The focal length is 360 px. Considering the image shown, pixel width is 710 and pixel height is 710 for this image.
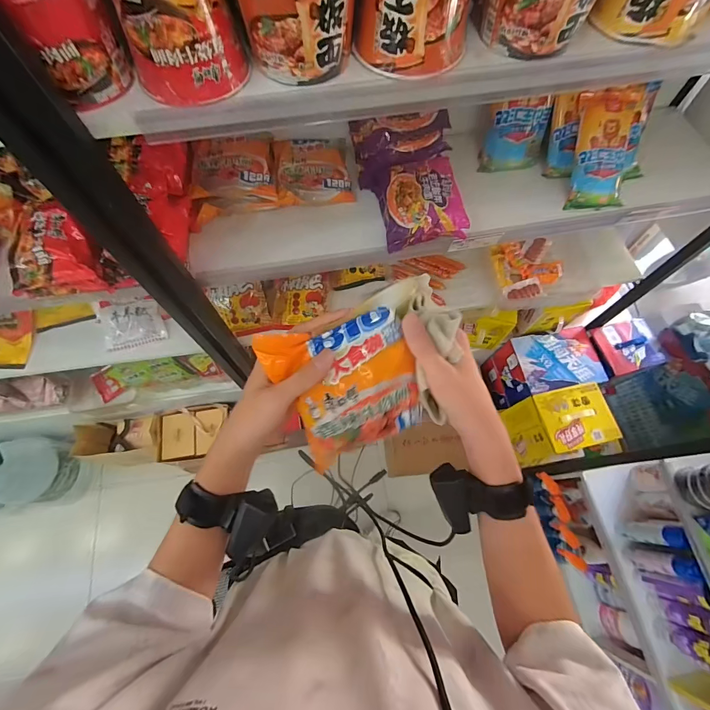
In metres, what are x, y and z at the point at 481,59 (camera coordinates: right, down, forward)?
(0.161, -0.377, 0.461)

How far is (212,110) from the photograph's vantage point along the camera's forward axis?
0.432 metres

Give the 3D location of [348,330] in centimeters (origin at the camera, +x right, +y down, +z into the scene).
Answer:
(-0.6, -2.3, 33.6)

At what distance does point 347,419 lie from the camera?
358mm

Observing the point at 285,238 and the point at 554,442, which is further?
the point at 554,442

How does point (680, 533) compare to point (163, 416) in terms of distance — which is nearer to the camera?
point (680, 533)

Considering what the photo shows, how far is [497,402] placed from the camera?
4.636 feet

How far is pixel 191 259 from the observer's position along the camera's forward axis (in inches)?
27.56

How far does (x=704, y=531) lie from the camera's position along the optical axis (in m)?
0.781

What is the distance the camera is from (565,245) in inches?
39.68

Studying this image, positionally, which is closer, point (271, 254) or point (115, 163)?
point (115, 163)

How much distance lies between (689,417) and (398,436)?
100.7 centimetres

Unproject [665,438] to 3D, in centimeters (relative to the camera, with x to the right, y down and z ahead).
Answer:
(121.7, 32.6, 141.5)

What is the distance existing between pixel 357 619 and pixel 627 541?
1.097 metres

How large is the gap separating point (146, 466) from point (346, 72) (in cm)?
176.4

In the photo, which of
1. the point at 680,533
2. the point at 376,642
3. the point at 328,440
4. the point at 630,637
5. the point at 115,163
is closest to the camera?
the point at 376,642

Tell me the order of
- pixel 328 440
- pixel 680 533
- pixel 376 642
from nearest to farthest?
pixel 376 642 < pixel 328 440 < pixel 680 533

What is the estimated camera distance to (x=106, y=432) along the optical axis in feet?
4.379

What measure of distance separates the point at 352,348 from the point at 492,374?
3.911ft

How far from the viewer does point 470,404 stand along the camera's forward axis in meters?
0.340

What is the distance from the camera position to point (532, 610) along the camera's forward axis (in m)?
0.338

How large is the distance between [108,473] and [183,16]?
1.789 m

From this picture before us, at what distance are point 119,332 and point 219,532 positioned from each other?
80.4 centimetres
